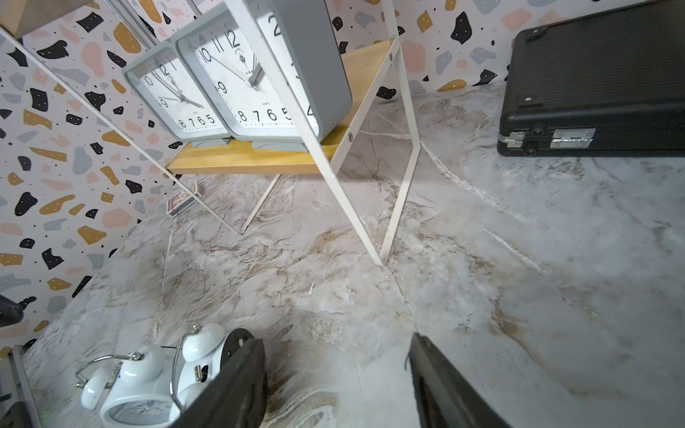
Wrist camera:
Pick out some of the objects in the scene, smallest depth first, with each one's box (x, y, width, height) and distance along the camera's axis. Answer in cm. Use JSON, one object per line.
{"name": "white twin bell clock", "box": [123, 0, 229, 152], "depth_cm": 22.9}
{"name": "white twin bell clock", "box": [76, 323, 177, 105], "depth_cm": 23.8}
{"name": "wooden shelf rack", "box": [167, 40, 232, 134], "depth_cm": 26.8}
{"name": "gray square clock", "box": [122, 42, 108, 100], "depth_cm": 27.0}

